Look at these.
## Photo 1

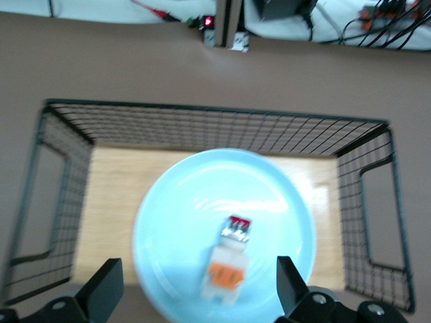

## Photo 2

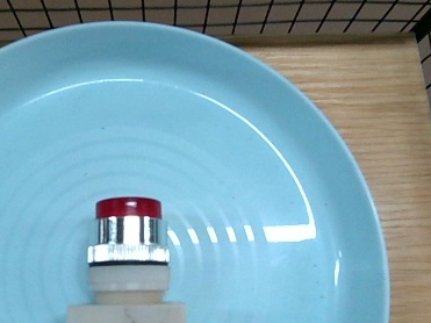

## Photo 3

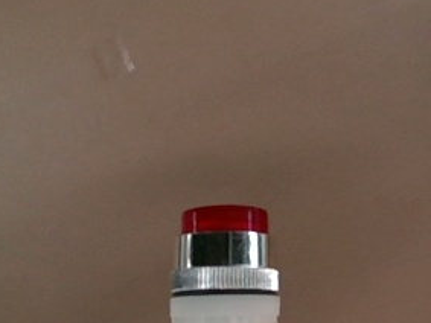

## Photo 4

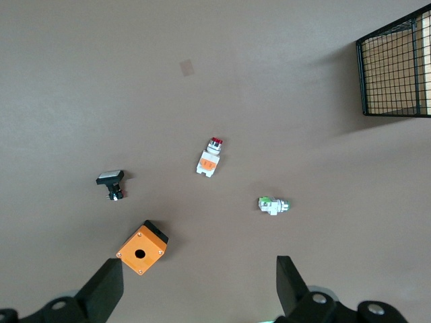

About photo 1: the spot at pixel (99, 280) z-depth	123 millimeters
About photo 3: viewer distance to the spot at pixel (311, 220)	442 millimeters
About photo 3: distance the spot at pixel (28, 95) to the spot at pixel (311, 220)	237 millimeters
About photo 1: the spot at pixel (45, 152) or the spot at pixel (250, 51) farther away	the spot at pixel (250, 51)
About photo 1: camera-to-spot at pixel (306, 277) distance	271 millimeters
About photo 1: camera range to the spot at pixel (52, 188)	438 millimeters
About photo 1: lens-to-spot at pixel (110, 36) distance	520 millimeters
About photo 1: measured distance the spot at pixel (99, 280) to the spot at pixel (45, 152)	419 millimeters
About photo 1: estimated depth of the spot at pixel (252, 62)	533 millimeters
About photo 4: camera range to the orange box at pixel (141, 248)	547 millimeters
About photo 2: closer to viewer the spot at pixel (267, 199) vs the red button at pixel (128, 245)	the red button at pixel (128, 245)
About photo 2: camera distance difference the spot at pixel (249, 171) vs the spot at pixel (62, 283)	25 millimeters
